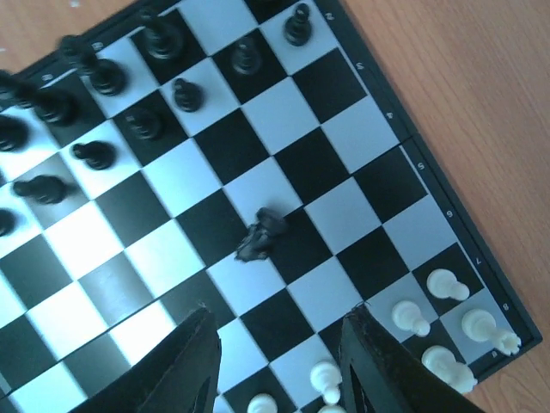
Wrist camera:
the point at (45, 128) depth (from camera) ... 17.8 cm
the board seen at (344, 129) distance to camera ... 18.5 cm
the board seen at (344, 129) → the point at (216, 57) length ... 8.0 cm
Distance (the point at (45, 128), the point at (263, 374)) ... 17.8 cm
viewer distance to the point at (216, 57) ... 18.1 cm
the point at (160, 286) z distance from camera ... 18.3 cm
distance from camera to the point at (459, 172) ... 20.5 cm
